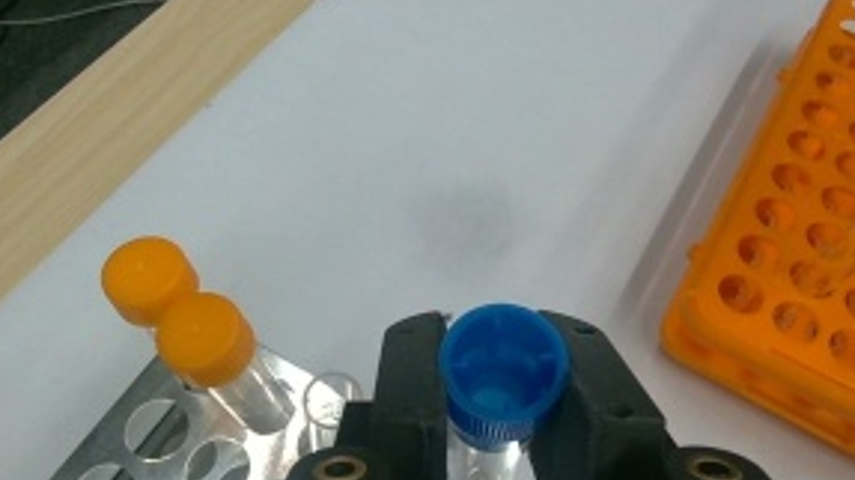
Moving straight from the camera at a steady speed, which of the orange-capped tube @ x=207, y=344 or the blue-capped tube @ x=501, y=356 would be reached sooner?

the blue-capped tube

Pulling the orange-capped tube @ x=207, y=344 toward the side edge of the photo it's closest to: right or left?

left

For someone opposite the camera, to bring the blue-capped tube @ x=501, y=356 closer to the orange-capped tube @ x=207, y=344, should I say move it to your left or right?

right

